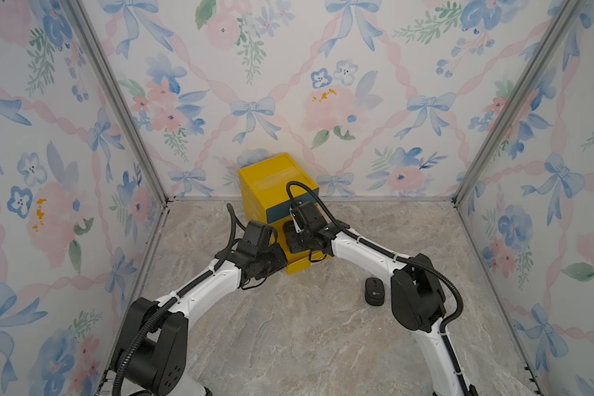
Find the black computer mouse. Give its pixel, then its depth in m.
(375, 287), 0.967 m
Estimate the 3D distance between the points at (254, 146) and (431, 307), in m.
0.774
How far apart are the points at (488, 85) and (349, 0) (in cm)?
48.6
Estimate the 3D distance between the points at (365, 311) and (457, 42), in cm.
79.5
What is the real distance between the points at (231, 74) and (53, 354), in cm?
85.2
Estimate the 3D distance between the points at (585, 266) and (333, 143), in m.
0.760
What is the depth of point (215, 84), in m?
0.932
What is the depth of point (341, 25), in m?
0.814
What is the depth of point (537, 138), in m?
0.880
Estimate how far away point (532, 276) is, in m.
0.901
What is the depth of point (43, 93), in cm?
66.5
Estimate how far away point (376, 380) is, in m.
0.818
